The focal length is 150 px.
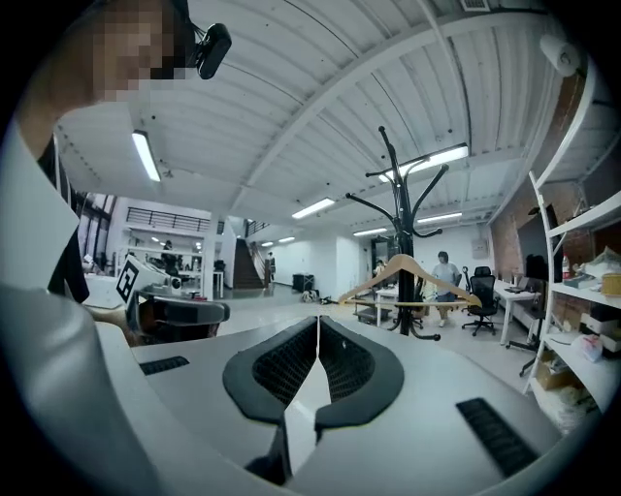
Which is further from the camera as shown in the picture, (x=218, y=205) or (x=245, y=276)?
(x=245, y=276)

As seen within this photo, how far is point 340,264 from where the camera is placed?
15.991 ft

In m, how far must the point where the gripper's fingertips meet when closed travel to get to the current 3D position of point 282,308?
4.432

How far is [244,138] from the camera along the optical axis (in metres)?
1.597

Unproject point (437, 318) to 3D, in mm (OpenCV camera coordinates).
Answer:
(2909, 1697, 2665)

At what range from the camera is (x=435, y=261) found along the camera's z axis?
166.05 inches

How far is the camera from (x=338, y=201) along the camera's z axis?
3.468 m

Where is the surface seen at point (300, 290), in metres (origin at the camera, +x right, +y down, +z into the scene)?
(-0.544, 1.655, 5.445)

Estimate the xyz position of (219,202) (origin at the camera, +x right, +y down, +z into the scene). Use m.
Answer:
(-2.598, -1.211, 3.517)

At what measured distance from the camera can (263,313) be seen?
3427 mm

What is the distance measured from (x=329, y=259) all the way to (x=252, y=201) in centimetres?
301.4

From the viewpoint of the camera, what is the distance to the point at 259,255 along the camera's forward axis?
18.531ft

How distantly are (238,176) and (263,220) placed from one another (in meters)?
1.741

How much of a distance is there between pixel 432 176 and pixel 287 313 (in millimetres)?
4322

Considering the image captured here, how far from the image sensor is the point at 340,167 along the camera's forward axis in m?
2.250

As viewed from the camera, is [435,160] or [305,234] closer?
[435,160]

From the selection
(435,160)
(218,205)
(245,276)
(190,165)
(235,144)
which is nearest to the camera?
(435,160)

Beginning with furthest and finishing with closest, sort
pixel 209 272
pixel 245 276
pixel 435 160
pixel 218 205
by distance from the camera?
1. pixel 245 276
2. pixel 218 205
3. pixel 209 272
4. pixel 435 160

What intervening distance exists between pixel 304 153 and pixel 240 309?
12.920 ft

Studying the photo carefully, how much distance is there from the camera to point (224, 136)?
1507mm

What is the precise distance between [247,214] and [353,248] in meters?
3.692

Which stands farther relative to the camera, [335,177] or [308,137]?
[335,177]

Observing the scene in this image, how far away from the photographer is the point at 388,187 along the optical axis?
2531mm

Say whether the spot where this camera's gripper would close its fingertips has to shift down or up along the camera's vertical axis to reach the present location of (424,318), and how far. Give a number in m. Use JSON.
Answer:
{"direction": "down", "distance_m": 1.662}

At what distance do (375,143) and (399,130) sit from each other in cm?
36.6

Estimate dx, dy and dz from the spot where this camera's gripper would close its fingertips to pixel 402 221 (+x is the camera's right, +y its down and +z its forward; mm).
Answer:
(303, -140, 341)

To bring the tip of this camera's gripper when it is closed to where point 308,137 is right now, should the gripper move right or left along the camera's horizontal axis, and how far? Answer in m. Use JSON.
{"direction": "left", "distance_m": 0.078}
